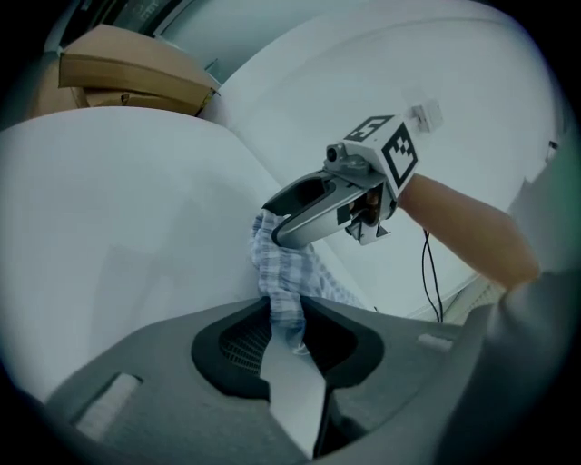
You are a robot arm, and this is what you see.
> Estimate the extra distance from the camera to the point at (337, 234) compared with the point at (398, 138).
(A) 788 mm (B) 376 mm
(B)
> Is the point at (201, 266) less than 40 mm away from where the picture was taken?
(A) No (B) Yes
(A)
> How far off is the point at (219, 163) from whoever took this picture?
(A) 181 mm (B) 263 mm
(A)
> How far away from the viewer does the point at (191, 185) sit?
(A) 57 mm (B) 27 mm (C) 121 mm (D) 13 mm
(C)
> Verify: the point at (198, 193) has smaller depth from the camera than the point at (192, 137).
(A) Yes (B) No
(A)
